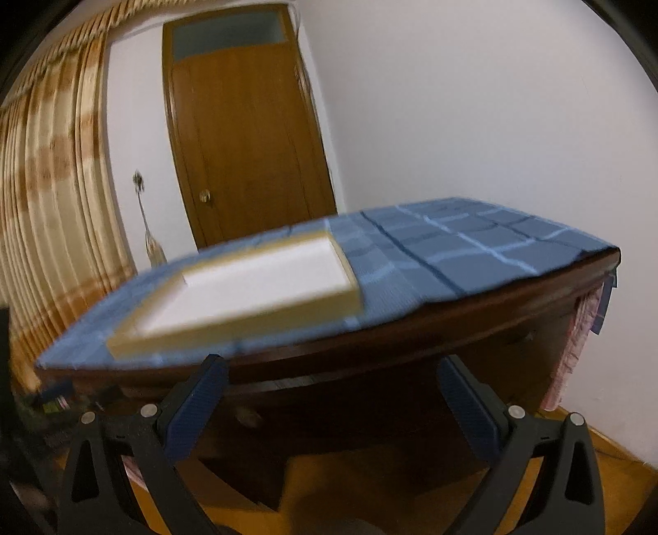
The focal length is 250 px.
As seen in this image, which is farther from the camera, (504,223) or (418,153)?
(418,153)

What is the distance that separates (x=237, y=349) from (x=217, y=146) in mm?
1411

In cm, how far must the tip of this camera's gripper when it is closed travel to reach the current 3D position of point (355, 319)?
11.0

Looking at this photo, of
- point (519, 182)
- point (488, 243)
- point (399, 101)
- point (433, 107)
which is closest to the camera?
point (488, 243)

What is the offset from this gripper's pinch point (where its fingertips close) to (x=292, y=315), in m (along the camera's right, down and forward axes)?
(-0.038, -0.006, 0.108)

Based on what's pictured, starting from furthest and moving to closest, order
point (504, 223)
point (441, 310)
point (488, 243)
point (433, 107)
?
point (433, 107) > point (504, 223) > point (488, 243) > point (441, 310)

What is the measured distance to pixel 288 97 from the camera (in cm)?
125.8

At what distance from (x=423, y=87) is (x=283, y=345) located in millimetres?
940

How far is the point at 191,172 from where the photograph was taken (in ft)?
3.876

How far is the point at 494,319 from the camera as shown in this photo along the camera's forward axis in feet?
0.730

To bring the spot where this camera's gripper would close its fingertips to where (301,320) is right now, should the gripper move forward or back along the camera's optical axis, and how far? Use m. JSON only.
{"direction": "forward", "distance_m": 0.111}

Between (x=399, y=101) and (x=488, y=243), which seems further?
(x=399, y=101)

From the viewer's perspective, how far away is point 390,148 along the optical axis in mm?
990

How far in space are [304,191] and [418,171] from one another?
2.649 ft

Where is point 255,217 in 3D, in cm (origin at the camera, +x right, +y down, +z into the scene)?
(-45.8, -39.4, 143.2)

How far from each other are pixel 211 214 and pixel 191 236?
18.0 cm

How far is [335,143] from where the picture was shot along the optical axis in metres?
1.403

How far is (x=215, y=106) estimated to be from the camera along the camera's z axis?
3.611 ft

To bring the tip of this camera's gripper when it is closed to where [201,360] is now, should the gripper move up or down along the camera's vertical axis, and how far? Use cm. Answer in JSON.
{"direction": "down", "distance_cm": 4.1}

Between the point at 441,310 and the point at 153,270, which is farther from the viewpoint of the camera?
the point at 153,270

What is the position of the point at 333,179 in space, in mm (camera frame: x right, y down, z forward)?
(13, -682, 1561)

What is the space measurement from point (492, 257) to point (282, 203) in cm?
137.8

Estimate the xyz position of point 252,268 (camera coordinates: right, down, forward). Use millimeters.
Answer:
(-145, -28, 450)

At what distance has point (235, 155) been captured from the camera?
49.82 inches

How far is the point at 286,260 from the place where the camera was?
451 mm

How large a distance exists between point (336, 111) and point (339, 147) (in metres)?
0.239

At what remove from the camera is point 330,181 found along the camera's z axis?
156.2 centimetres
